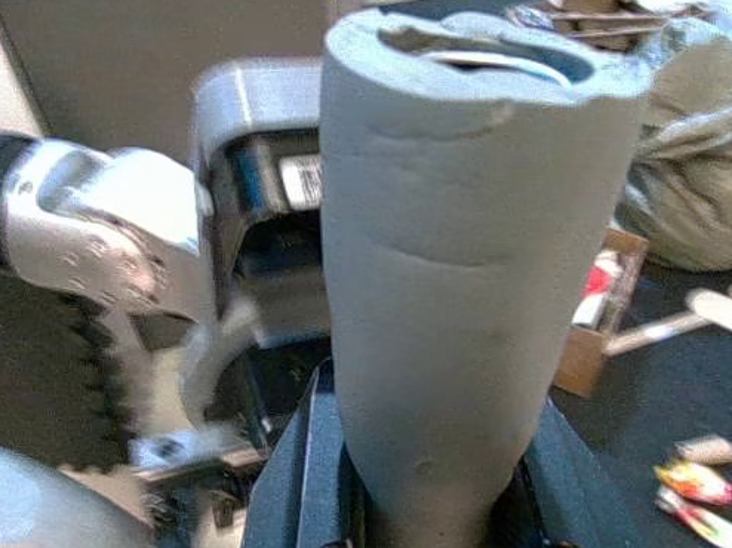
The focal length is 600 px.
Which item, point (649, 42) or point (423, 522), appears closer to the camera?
point (423, 522)

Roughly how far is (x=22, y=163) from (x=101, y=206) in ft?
0.187

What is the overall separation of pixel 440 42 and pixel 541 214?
2.4 cm

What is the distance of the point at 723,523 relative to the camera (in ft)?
3.157

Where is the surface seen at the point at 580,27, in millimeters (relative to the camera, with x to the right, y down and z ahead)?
(536, -618, 1521)

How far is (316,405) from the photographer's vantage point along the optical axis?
74mm

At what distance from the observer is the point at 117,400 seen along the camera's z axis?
3.505 ft

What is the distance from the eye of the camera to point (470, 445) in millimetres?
64

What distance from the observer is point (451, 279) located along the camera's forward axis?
5.5 centimetres

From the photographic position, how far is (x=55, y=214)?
0.840 ft

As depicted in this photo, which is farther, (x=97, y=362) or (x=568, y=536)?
(x=97, y=362)

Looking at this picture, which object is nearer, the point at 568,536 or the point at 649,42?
the point at 568,536

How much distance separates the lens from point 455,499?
0.070m

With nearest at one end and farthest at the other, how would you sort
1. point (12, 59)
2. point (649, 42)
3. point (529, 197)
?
point (529, 197) → point (12, 59) → point (649, 42)

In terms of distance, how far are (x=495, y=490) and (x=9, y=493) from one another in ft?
1.273

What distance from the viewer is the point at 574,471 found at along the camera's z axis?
73 mm

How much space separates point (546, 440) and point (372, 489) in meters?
0.022

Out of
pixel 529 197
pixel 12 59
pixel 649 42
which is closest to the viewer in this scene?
pixel 529 197

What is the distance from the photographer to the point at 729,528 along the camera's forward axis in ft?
3.146

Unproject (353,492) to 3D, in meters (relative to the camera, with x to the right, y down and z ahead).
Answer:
(-0.001, 0.025, 0.067)

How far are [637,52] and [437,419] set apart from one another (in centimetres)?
149.3

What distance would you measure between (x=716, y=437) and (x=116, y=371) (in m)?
1.067

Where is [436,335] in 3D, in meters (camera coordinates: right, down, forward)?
(0.006, 0.006, 0.056)
